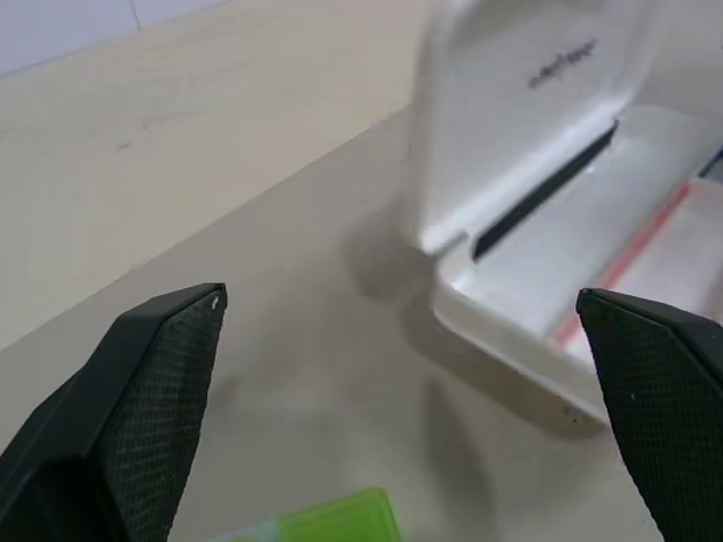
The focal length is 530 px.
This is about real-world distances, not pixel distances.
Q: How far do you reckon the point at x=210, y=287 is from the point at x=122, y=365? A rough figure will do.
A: 4 centimetres.
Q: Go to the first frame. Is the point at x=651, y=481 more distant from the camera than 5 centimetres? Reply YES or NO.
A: YES.
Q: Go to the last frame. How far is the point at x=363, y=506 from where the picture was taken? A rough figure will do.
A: 15 centimetres.
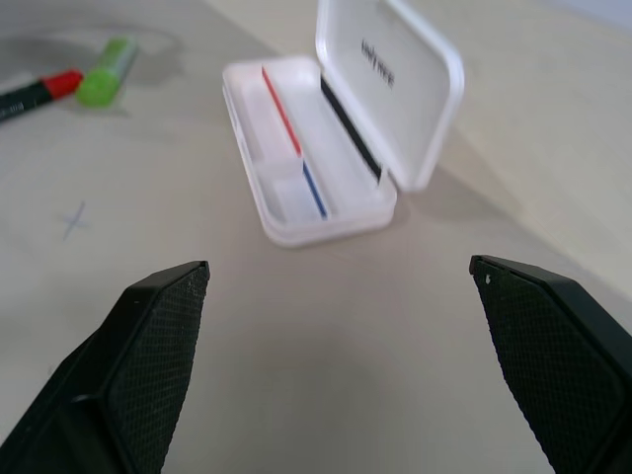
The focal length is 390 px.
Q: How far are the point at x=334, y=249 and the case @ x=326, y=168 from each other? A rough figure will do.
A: 7 centimetres.
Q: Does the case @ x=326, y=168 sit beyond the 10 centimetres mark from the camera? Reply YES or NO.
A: YES.
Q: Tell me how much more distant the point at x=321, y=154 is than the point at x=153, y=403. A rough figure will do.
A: 22 centimetres.
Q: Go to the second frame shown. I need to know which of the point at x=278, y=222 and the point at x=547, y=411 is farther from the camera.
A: The point at x=278, y=222.
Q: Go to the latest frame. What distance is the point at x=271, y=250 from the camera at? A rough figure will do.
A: 23 centimetres.
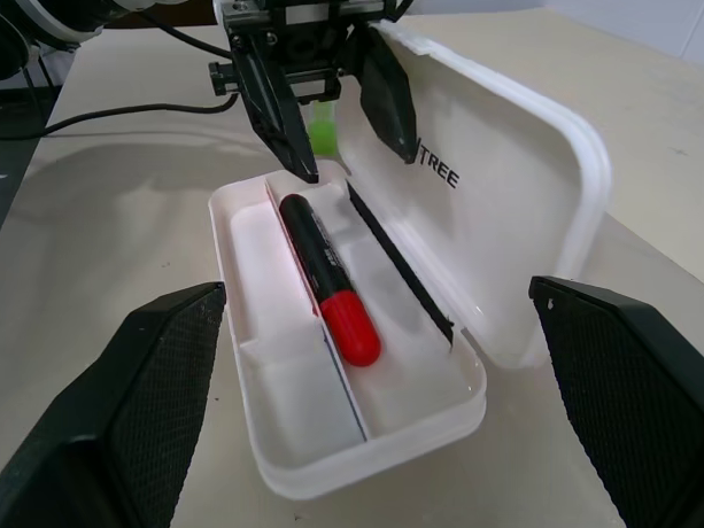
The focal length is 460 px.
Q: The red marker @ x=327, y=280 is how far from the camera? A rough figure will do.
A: 22 centimetres.
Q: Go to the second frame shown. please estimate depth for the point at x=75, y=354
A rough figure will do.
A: 6 centimetres.
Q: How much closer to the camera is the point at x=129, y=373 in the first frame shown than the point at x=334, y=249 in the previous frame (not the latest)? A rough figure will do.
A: 17 centimetres.
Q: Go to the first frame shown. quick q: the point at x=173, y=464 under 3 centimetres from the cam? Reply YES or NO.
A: NO.
